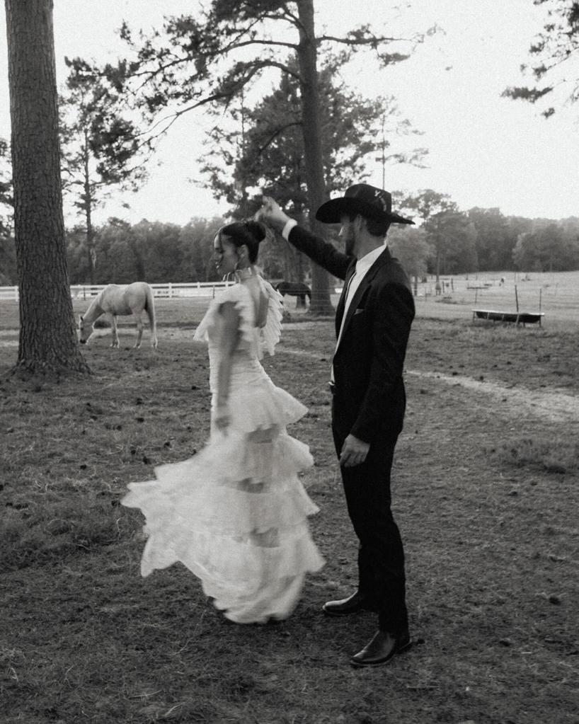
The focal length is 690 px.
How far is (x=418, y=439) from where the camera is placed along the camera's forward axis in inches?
304

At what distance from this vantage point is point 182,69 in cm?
1892

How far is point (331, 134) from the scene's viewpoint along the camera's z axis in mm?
35719

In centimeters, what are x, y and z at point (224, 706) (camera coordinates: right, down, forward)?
(-28, 149, 298)

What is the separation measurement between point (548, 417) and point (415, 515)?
3994 millimetres

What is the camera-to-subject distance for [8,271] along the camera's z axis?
63219mm

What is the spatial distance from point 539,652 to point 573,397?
23.3 ft

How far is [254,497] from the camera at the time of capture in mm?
3793

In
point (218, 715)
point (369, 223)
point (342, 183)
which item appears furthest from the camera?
point (342, 183)

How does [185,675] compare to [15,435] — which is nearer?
[185,675]

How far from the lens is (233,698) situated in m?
3.04

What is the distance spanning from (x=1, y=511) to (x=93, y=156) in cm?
1575

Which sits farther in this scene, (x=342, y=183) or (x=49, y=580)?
(x=342, y=183)

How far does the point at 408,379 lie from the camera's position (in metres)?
11.3

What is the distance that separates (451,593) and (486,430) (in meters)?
4.23

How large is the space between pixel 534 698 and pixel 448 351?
11499mm

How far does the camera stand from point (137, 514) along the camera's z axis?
5.30 meters

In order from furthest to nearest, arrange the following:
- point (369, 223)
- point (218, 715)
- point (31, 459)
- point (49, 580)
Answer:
point (31, 459), point (49, 580), point (369, 223), point (218, 715)

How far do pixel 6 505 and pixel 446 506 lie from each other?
11.5 ft

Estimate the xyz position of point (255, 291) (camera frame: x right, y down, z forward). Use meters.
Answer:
(-0.19, -0.40, 3.88)

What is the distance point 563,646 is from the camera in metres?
3.48

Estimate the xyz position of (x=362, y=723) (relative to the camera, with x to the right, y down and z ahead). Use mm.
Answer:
(301, 1500, 2854)

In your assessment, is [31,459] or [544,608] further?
[31,459]
